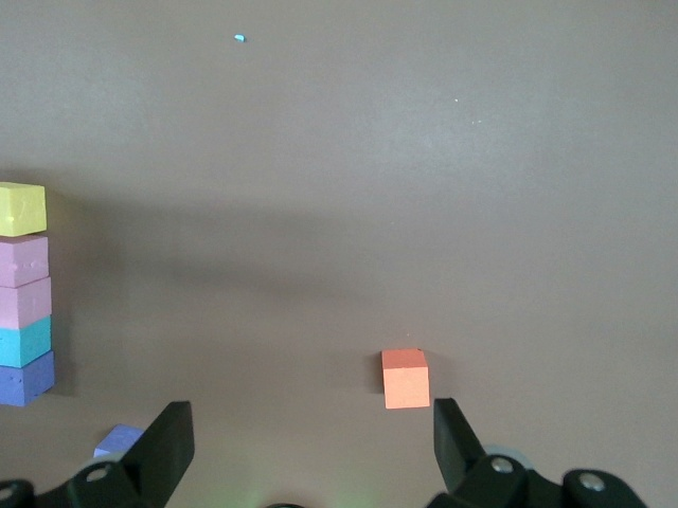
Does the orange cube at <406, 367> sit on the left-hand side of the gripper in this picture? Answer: no
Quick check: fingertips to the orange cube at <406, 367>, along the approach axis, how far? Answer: around 37.3 centimetres
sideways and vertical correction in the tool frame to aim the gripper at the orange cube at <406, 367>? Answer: 10.1 centimetres to the right and 13.5 centimetres down
